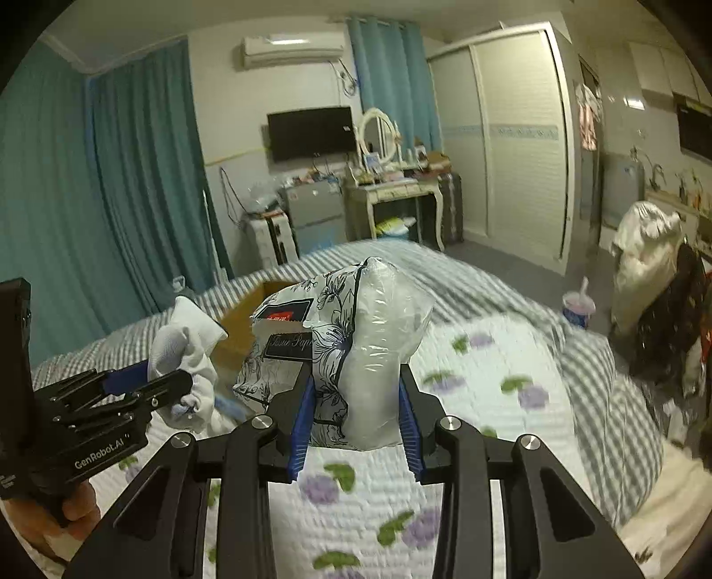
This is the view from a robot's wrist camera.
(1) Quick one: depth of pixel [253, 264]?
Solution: 2.186 m
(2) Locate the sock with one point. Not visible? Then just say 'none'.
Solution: [187, 352]
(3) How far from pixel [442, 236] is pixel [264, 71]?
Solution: 2.203 m
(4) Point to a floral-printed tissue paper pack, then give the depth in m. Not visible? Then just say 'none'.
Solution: [344, 346], 0.112 m
